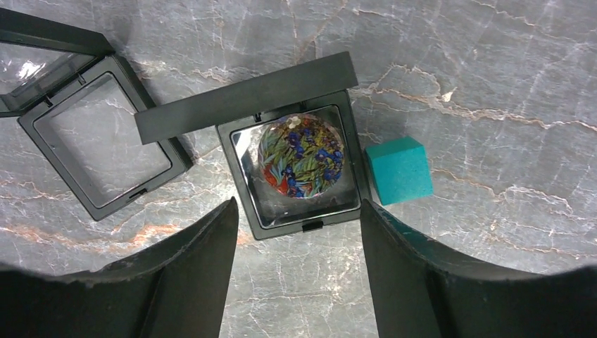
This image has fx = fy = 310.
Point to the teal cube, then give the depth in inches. (399, 169), 6 inches
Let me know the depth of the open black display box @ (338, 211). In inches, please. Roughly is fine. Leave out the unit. 7
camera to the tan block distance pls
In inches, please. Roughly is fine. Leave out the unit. tan block not found
